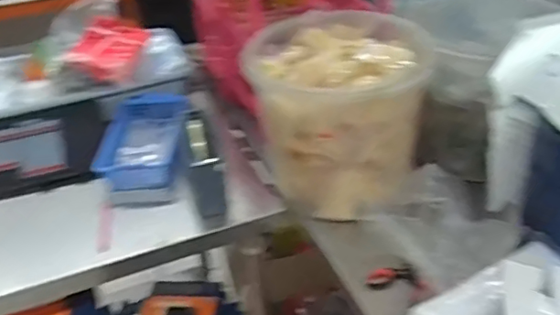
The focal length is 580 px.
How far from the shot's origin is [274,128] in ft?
2.957

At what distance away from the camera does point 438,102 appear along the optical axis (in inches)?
36.39

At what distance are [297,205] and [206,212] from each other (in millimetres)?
158

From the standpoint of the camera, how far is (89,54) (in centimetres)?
118.7

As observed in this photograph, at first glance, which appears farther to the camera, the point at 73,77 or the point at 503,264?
the point at 73,77

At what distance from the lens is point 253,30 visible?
1.069 metres

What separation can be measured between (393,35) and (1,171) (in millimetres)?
737

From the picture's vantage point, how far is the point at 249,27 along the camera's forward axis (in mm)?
1063

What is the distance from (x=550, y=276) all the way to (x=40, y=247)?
2.803 feet

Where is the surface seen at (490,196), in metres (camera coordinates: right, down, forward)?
(0.306, 0.056, 0.837)

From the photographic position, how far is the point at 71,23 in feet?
4.233

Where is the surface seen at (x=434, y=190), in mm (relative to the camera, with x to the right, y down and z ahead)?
(231, 50, 864)

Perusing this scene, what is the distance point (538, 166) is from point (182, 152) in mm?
559

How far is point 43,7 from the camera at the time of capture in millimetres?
2051

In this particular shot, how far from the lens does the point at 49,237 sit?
107.3cm

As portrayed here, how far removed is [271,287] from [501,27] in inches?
31.25

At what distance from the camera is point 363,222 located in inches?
36.36

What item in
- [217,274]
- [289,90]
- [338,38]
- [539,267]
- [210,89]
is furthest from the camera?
[217,274]

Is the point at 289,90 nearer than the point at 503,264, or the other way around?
the point at 503,264

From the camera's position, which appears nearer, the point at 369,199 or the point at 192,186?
the point at 369,199

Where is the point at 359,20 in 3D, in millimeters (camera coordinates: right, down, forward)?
(132, -228, 961)

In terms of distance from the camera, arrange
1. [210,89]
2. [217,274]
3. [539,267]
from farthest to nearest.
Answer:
1. [217,274]
2. [210,89]
3. [539,267]

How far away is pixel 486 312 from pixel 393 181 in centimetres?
24.1
